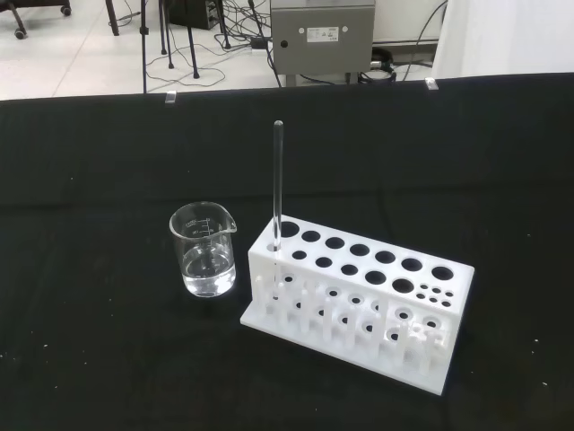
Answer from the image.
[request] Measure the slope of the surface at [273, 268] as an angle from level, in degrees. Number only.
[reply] 77
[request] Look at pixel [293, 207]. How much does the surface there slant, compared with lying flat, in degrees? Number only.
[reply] 0
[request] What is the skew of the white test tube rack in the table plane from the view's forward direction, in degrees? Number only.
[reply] 64
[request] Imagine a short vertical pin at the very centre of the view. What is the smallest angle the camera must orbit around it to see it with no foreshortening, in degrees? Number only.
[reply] 40
